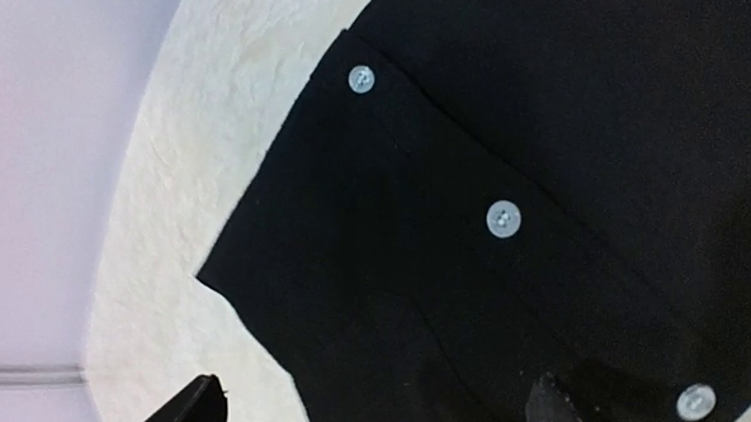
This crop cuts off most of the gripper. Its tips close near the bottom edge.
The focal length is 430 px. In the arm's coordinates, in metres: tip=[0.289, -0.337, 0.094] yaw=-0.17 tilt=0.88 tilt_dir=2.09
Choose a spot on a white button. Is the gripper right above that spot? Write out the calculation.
White button: pixel (502, 218)
Going straight down, the gripper lands at: (477, 360)
Offset right in the picture ≈ 0.010 m
Offset up in the picture ≈ 0.048 m
Picture right, in the arm's axes = (cos(yaw), sin(yaw)) = (cos(-0.17), sin(-0.17)) = (0.986, -0.169)
Picture up, in the arm's axes = (-sin(yaw), cos(yaw)) = (0.169, 0.986)
Move = offset right × picture right + offset up × picture up = 0.010 × (0.986, -0.169) + 0.048 × (0.169, 0.986) = (0.018, 0.046) m
Target = tip + move = (0.289, -0.337) + (0.018, 0.046) = (0.307, -0.291) m
Distance to move = √(0.018² + 0.046²) = 0.049 m
Lined up (within 0.02 m)? 0.049 ≥ 0.02, so no
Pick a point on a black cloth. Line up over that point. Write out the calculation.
Black cloth: pixel (574, 48)
Going straight down, the gripper lands at: (477, 360)
Offset right in the picture ≈ 0.041 m
Offset up in the picture ≈ 0.105 m
Picture right, in the arm's axes = (cos(yaw), sin(yaw)) = (cos(-0.17), sin(-0.17)) = (0.986, -0.169)
Picture up, in the arm's axes = (-sin(yaw), cos(yaw)) = (0.169, 0.986)
Move = offset right × picture right + offset up × picture up = 0.041 × (0.986, -0.169) + 0.105 × (0.169, 0.986) = (0.058, 0.097) m
Target = tip + move = (0.289, -0.337) + (0.058, 0.097) = (0.347, -0.240) m
Distance to move = √(0.058² + 0.097²) = 0.113 m
Already lined up (within 0.02 m)? 0.113 ≥ 0.02, so no
